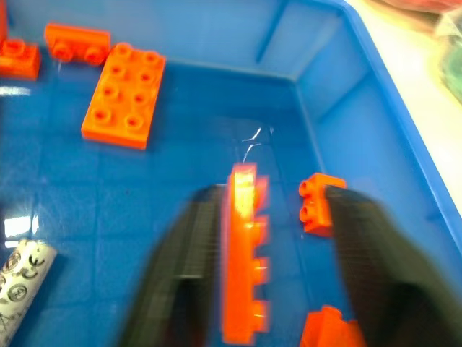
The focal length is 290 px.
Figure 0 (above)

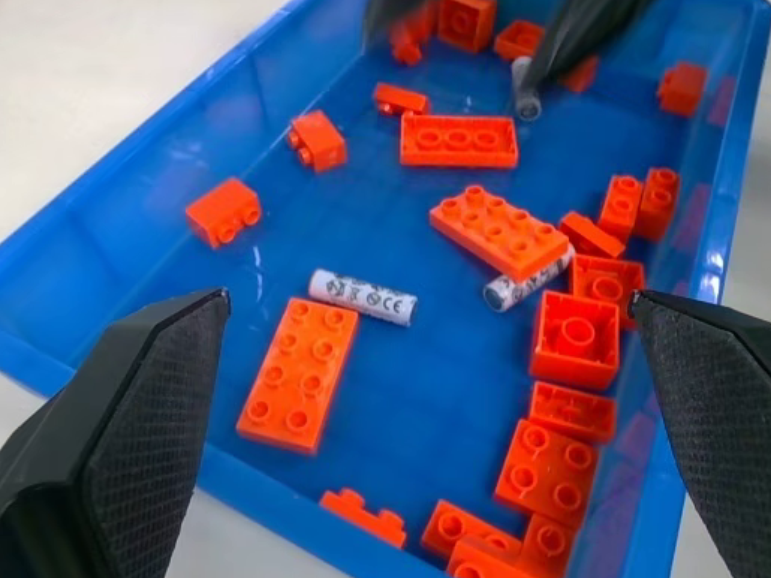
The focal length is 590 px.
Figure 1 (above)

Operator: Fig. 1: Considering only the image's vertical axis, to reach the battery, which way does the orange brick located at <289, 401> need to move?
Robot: up
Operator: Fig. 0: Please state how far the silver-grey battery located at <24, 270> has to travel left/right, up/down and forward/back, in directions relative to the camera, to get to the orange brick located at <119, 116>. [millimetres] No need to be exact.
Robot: 19 millimeters right / 71 millimeters up / 48 millimeters forward
